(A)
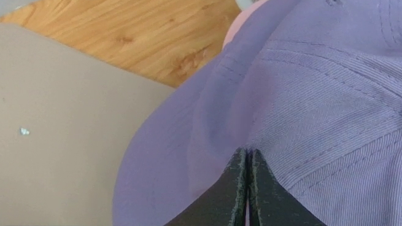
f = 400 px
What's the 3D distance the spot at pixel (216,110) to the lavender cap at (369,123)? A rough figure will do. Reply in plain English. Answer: I get 68 millimetres.
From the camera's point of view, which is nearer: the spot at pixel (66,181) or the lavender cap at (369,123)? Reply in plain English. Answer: Going with the lavender cap at (369,123).
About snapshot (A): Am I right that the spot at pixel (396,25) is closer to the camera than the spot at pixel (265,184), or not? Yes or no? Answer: No
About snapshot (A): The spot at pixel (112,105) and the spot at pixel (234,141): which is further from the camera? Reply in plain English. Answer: Probably the spot at pixel (112,105).
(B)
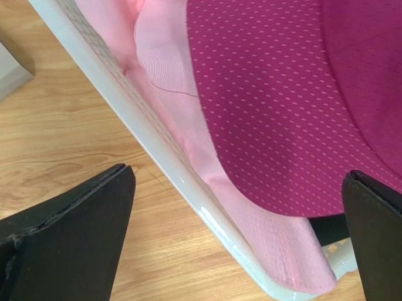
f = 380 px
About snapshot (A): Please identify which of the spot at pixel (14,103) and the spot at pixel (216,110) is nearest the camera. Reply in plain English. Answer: The spot at pixel (216,110) is closest.
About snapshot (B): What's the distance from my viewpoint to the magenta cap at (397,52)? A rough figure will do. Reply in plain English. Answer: Roughly 168 millimetres.
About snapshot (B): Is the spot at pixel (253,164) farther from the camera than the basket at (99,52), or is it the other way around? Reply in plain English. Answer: The basket at (99,52) is the farther one.
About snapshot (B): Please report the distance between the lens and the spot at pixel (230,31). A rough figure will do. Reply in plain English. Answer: It's roughly 190 millimetres from the lens.
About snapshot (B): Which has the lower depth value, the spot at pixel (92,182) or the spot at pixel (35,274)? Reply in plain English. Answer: That would be the spot at pixel (35,274).
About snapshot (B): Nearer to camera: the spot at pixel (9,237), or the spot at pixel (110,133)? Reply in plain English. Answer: I'd say the spot at pixel (9,237).
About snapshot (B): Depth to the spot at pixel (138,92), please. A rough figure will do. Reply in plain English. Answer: 283 millimetres from the camera.
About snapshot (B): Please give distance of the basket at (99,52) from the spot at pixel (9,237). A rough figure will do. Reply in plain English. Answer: Somewhere around 217 millimetres.
